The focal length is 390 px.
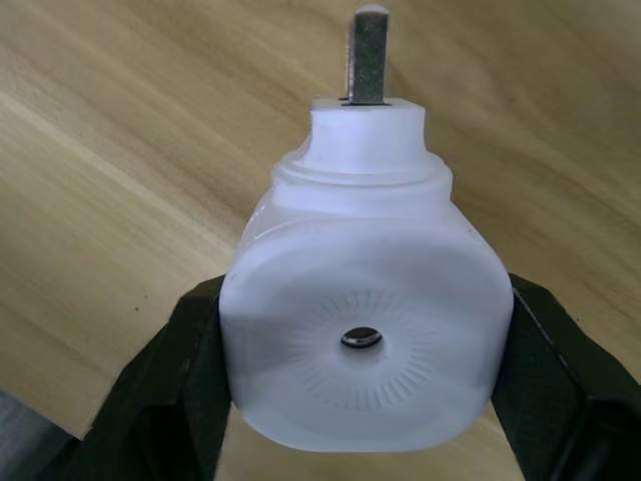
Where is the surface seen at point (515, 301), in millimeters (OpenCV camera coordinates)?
(38, 11, 76)

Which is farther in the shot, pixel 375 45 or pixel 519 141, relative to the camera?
pixel 519 141

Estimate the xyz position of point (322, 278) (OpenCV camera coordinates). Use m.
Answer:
(0.000, 0.006, 0.069)

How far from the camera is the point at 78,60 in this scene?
0.117 meters

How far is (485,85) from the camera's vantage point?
111 mm

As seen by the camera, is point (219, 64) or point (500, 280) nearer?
point (500, 280)

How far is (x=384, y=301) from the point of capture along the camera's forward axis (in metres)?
0.071

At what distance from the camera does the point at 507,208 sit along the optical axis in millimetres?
119

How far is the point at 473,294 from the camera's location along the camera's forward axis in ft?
0.232

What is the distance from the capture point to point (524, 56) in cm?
10.8

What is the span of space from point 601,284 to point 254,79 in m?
0.125

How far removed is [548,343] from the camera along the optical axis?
0.064m

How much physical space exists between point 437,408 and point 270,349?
0.119 feet

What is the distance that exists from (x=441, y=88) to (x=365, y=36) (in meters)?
0.049

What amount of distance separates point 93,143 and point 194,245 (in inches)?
1.77

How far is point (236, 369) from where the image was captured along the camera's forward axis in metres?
0.077

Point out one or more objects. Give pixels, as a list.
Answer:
- mosquito repellent heater (360, 331)

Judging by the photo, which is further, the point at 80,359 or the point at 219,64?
the point at 80,359
